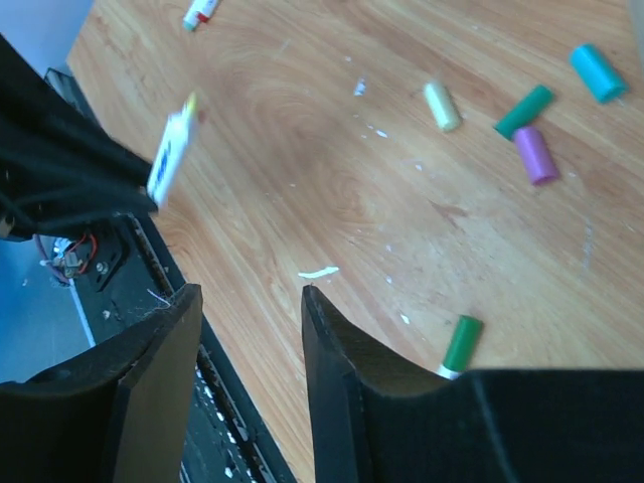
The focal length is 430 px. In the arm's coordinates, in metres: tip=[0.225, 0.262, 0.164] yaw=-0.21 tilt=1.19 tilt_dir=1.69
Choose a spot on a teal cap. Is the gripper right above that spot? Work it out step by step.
Teal cap: pixel (598, 72)
Where the gripper would land: (415, 311)
Offset right in the picture ~ 0.106 m
Offset up in the picture ~ 0.114 m
Picture right, in the arm's axes = (cos(yaw), sin(yaw)) = (cos(-0.21), sin(-0.21)) = (0.978, -0.208)
Picture up, in the arm's axes = (-sin(yaw), cos(yaw)) = (0.208, 0.978)
Move = offset right * picture right + offset up * picture up = 0.106 * (0.978, -0.208) + 0.114 * (0.208, 0.978) = (0.127, 0.089) m
Target = tip + move = (0.225, 0.262) + (0.127, 0.089) = (0.352, 0.351) m
Distance to move = sqrt(0.127**2 + 0.089**2) = 0.155 m
Lined up (within 0.02 m)? 0.155 >= 0.02, so no
